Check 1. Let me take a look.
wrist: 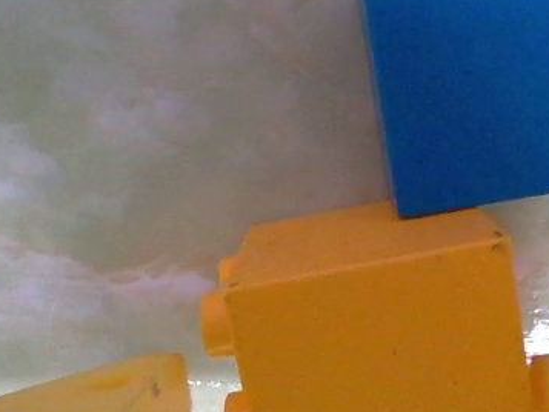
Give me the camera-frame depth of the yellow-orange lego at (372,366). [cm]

8.0 cm

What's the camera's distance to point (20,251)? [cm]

11.5 cm

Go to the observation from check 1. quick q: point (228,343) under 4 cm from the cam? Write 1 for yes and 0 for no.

0

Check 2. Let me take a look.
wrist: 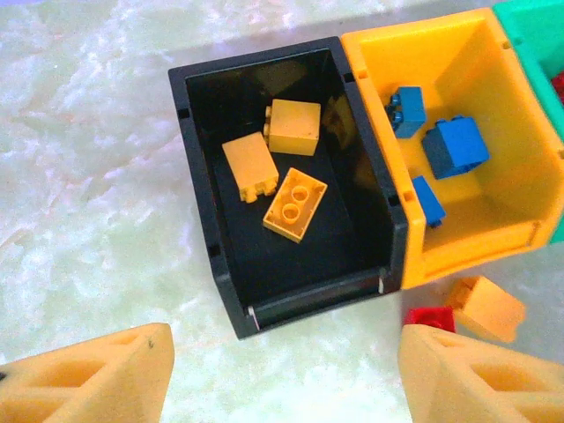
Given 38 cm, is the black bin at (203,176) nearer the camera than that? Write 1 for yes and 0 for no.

1

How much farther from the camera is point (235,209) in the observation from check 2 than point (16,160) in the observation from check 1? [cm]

17.1 cm

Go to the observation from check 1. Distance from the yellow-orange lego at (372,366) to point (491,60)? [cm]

4.7 cm

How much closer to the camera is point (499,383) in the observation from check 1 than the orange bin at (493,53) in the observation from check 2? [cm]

17.3 cm

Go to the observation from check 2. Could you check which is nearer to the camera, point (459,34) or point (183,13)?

Point (459,34)

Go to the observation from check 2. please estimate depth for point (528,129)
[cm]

24.1 cm

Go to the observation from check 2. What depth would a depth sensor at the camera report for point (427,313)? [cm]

25.4 cm

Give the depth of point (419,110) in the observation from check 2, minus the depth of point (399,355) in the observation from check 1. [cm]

20.0 cm

